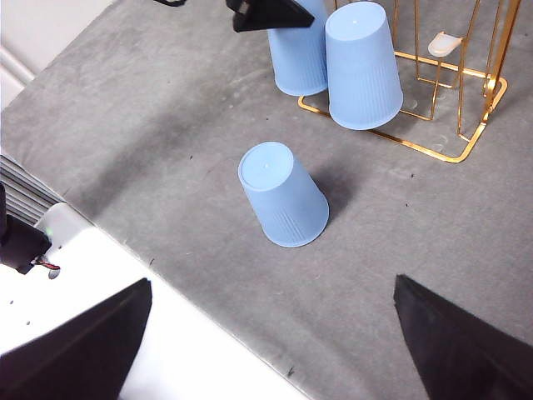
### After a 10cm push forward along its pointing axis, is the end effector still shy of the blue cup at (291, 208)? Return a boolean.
true

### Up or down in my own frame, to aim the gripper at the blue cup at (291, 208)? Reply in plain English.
Shift down.

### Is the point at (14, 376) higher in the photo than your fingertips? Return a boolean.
False.

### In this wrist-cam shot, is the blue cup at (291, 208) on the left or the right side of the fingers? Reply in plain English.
For the blue cup at (291, 208), it's right.

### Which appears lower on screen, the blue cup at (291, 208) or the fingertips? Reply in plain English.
In the shot, the fingertips appear lower than the blue cup at (291, 208).

